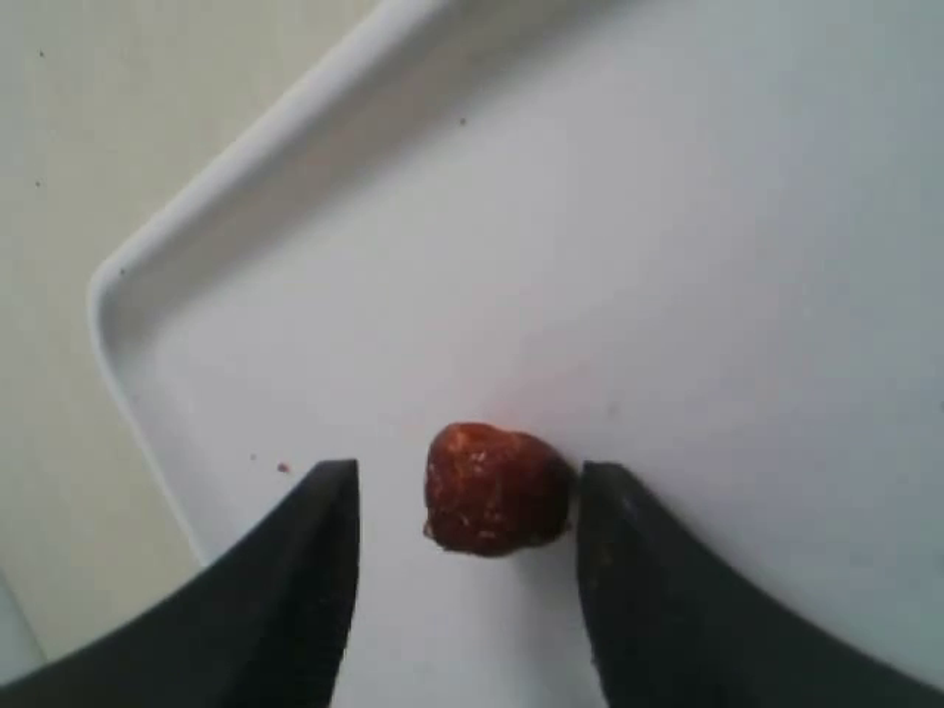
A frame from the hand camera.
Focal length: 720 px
(1) the reddish-brown date broader than 1 centimeter
Solution: yes
(2) The reddish-brown date — depth?
Solution: 11.6 centimeters
